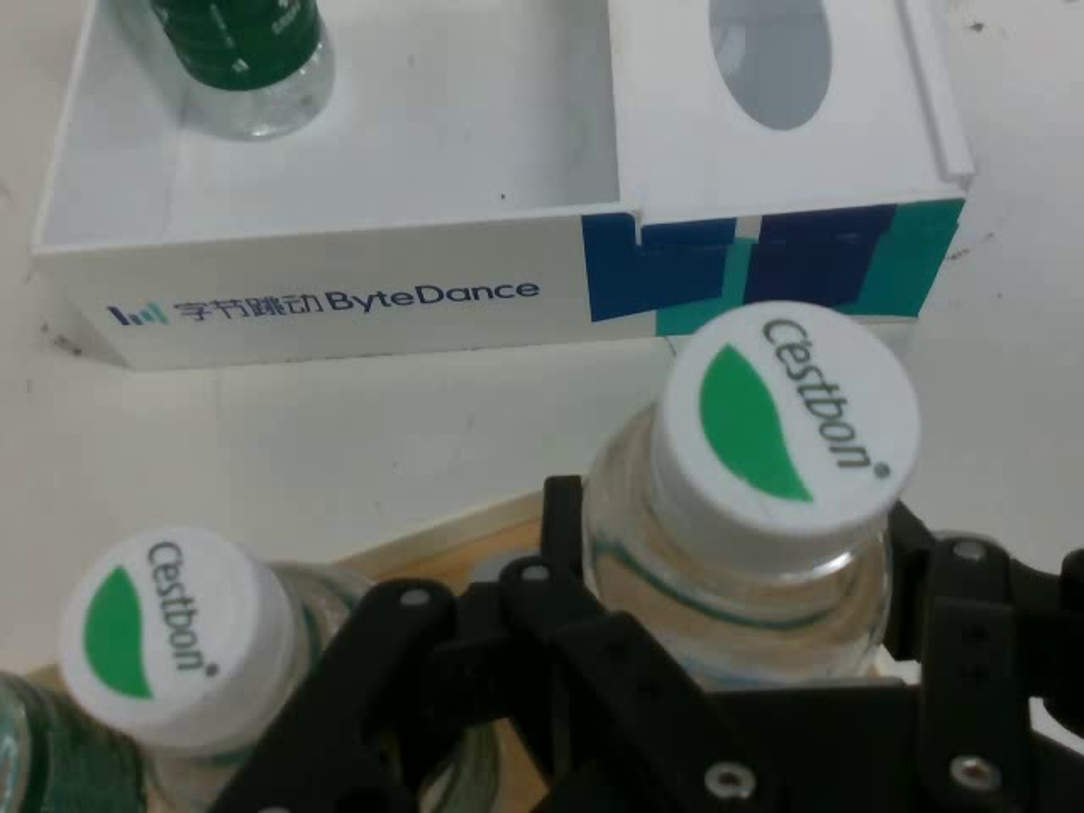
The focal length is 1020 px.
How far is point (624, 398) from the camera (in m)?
0.384
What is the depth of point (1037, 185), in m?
0.414
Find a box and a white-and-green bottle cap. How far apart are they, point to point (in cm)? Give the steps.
Box: at (525, 170), depth ≈ 43.3 cm
White-and-green bottle cap: at (178, 630), depth ≈ 15.3 cm
Offset in the image plane ≈ 14.1 cm
Depth offset = 43.3 − 15.3 = 28.0 cm
Total distance = √(offset in the image plane² + depth offset²) = √(14.1² + 28.0²) = 31.3 cm
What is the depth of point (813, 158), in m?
0.335
